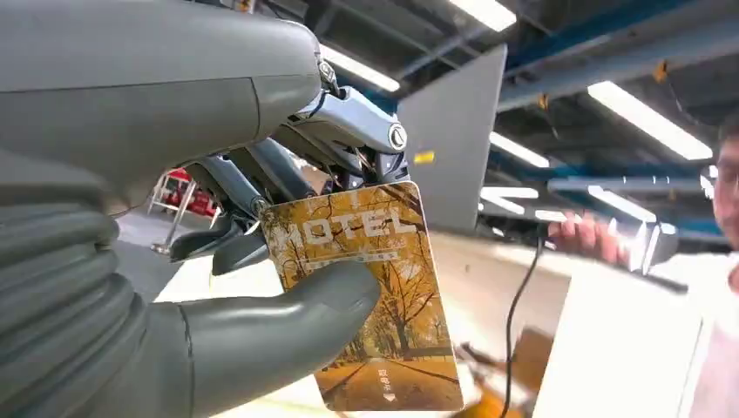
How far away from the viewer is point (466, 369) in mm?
496

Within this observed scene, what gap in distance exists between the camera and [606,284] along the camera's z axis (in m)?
0.361

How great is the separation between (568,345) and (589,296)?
5.0cm

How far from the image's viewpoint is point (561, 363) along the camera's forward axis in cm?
35.3

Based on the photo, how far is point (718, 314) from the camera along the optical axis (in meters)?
0.411

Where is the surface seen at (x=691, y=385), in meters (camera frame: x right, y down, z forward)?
(0.345, 0.187, 0.402)

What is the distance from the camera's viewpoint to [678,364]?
1.297 feet

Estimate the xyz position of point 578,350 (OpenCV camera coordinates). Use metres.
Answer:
(0.199, 0.133, 0.357)

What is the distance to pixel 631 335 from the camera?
14.74 inches

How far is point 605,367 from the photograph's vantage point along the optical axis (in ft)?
1.201

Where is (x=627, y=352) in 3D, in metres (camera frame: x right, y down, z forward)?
(0.257, 0.141, 0.374)

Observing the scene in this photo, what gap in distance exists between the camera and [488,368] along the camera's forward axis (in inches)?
19.31

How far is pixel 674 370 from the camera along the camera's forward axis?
0.394m
